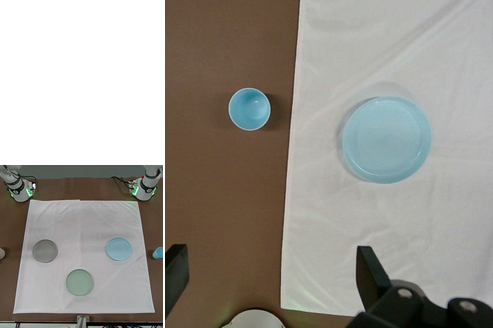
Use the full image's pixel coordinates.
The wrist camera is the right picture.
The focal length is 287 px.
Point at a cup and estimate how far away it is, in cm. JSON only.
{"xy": [249, 109], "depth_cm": 58.8}
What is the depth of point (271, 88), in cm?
59.3
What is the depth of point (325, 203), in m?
0.639
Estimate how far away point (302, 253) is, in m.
0.666
